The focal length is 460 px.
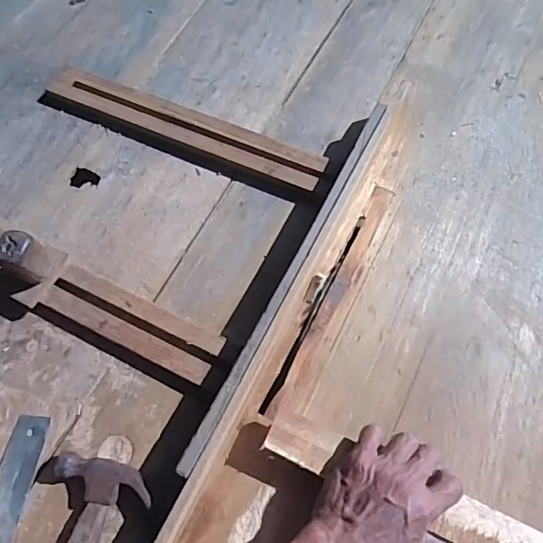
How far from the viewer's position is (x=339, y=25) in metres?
0.75

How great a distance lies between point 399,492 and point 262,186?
38.9 centimetres

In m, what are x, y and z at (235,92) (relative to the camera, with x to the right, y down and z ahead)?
(-0.055, -0.270, 0.692)

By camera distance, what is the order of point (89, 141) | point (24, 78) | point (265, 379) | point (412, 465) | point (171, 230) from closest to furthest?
point (412, 465) < point (265, 379) < point (171, 230) < point (89, 141) < point (24, 78)

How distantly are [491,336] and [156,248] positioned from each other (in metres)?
0.40

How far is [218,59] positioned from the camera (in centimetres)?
72.8

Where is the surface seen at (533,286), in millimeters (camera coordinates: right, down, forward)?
(302, 18, 527)

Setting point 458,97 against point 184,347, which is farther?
point 458,97

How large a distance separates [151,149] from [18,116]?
225 mm

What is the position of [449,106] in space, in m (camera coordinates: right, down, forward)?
(0.256, -0.237, 0.660)

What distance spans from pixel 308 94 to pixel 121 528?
23.56 inches

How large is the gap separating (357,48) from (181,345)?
0.55 meters

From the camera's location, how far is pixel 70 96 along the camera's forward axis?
688mm

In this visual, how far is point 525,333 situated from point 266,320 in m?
0.29

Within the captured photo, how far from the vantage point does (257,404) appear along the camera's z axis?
0.48 meters

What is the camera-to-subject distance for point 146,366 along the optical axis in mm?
499

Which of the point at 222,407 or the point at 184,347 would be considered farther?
the point at 184,347

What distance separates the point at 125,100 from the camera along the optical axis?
0.67 m

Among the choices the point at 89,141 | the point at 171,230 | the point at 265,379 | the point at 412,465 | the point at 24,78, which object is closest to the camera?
the point at 412,465

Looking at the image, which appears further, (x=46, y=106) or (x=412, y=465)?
(x=46, y=106)

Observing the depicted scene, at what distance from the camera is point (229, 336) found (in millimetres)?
499

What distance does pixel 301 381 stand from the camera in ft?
1.60

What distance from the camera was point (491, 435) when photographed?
1.498 ft
